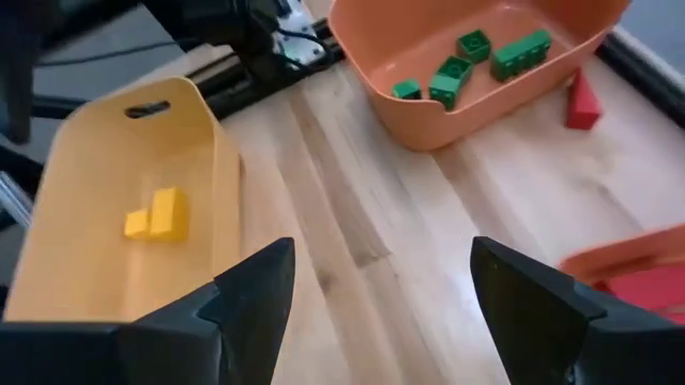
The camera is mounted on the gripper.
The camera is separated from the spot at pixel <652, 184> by 33.2 cm.
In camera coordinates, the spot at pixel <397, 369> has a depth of 32.3 cm.
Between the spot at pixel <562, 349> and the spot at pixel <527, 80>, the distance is 33.7 cm.
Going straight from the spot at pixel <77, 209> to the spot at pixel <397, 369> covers 41.8 cm.
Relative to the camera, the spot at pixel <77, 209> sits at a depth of 42.1 cm.
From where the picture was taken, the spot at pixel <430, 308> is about 33.8 cm away.
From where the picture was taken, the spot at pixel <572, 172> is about 35.6 cm away.
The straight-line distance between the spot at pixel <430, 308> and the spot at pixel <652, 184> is 24.6 cm.
